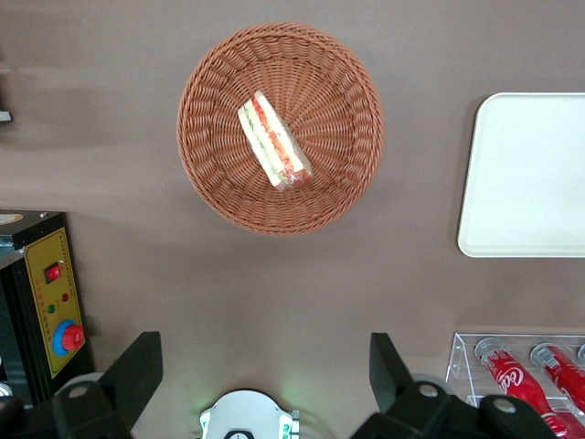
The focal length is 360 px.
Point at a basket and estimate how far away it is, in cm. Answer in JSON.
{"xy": [216, 179], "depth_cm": 54.9}
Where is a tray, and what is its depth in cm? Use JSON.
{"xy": [525, 173], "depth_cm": 56.6}
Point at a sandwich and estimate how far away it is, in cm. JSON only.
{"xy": [274, 142], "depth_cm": 46.3}
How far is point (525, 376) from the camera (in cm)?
56.4
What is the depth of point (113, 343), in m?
0.680
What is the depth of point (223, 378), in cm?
70.3
